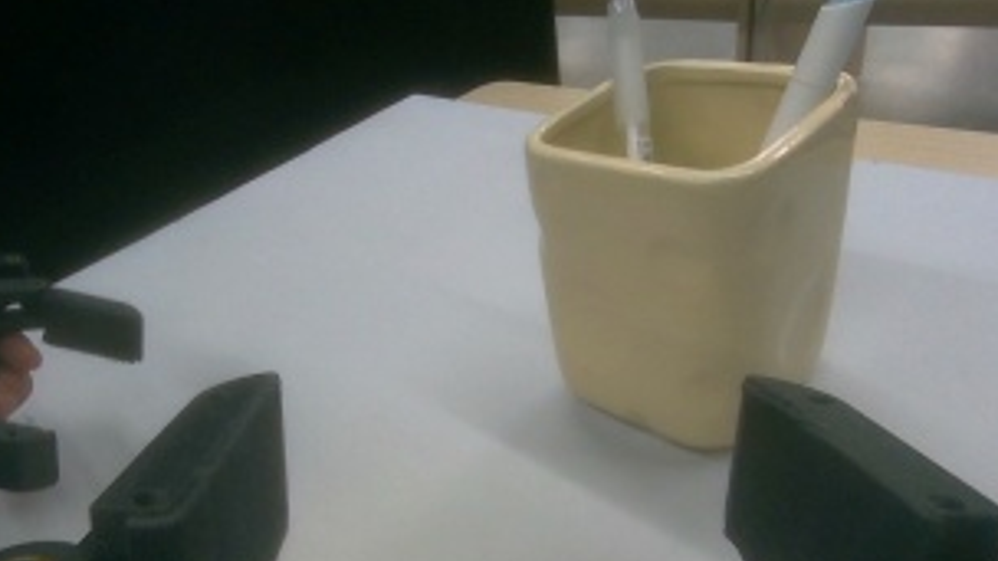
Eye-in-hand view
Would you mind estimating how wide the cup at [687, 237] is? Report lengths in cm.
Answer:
9.8 cm
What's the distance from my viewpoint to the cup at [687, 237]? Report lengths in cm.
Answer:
20.1 cm
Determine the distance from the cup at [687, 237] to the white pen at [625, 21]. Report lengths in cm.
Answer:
9.3 cm
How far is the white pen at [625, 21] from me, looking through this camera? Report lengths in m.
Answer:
0.244 m
